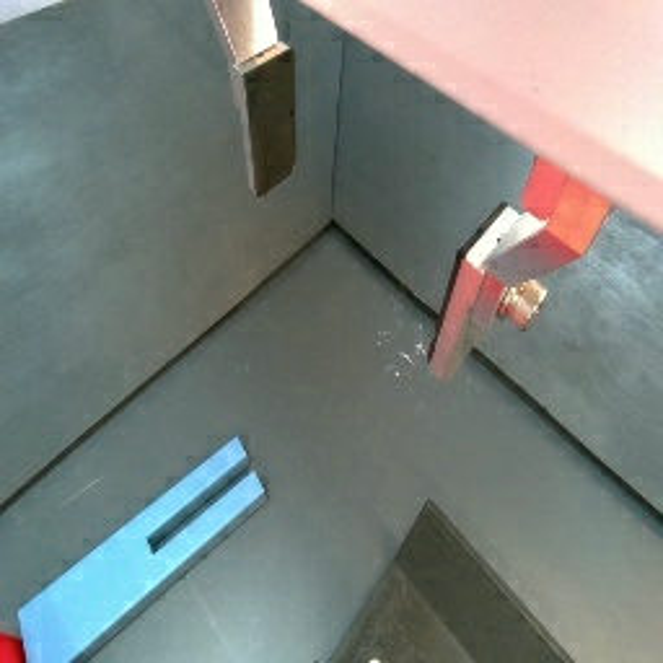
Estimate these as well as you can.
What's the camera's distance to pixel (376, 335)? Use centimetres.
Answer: 35.8cm.
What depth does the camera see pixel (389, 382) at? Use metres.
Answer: 0.336m.
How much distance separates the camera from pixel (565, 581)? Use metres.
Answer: 0.265m.
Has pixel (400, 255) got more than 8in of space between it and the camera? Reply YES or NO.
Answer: YES.
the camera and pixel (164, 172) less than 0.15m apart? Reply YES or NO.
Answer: NO.
